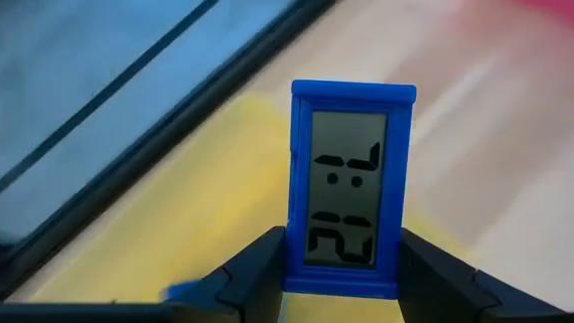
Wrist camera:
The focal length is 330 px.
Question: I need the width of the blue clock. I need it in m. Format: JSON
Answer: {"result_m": 0.033}

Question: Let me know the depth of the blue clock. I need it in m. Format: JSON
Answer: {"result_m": 0.093}

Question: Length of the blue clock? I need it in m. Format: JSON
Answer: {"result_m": 0.060}

